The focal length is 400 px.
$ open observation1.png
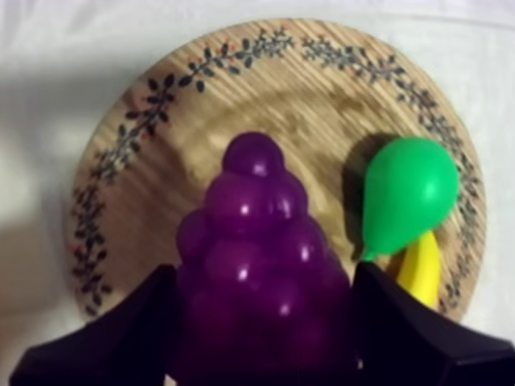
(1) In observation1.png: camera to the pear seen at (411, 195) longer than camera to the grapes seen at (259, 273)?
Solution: yes
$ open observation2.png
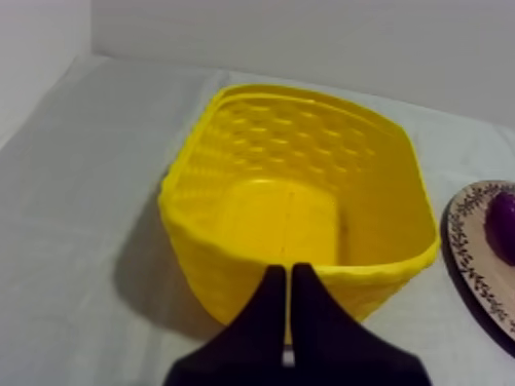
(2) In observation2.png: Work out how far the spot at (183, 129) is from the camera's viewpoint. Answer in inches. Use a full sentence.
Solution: The distance between the lens and the spot at (183, 129) is 20.3 in.
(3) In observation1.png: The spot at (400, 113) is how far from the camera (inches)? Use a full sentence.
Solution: The camera sees the spot at (400, 113) at a depth of 11.1 in.
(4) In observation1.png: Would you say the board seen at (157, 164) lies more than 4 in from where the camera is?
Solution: yes
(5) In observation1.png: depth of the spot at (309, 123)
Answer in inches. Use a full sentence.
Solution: The spot at (309, 123) appears at a camera distance of 10.8 in.
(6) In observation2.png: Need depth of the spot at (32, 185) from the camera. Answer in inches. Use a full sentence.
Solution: The image puts the spot at (32, 185) at a depth of 15.7 in.
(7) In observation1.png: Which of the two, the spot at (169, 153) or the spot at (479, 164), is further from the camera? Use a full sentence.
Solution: Comparing the spot at (479, 164) and the spot at (169, 153), the more distant object is the spot at (479, 164).
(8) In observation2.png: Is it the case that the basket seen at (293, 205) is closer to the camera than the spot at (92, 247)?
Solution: no
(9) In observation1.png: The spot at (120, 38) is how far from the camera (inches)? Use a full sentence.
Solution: The camera is separated from the spot at (120, 38) by 9.5 in.
